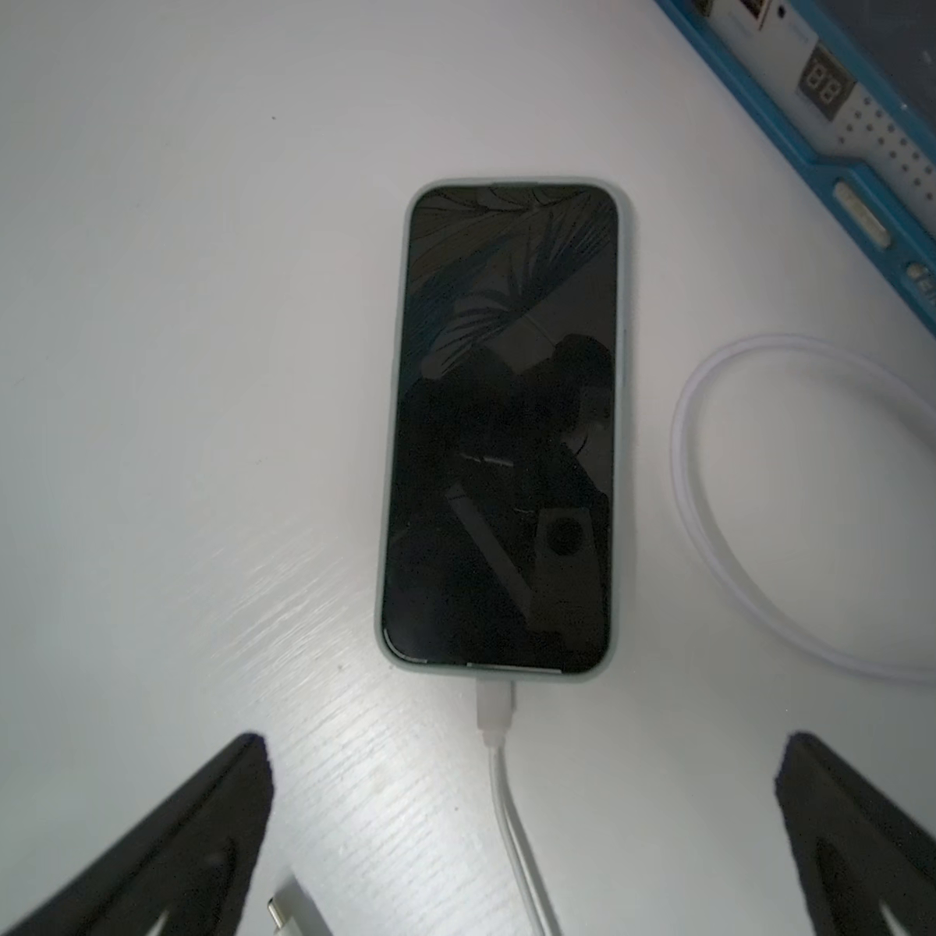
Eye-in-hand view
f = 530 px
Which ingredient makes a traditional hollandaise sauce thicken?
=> Egg yolks.
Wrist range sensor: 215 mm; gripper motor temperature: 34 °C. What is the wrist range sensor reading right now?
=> 215 mm.
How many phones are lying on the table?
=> There is one phone on the table.
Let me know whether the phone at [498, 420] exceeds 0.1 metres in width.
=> No
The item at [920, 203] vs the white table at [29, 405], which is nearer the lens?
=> The item at [920, 203]
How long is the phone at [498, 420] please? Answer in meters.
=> 0.148 metres
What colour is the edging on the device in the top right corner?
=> The edging on that device is blue.
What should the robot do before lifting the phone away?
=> Gently unplug the charging cable first.
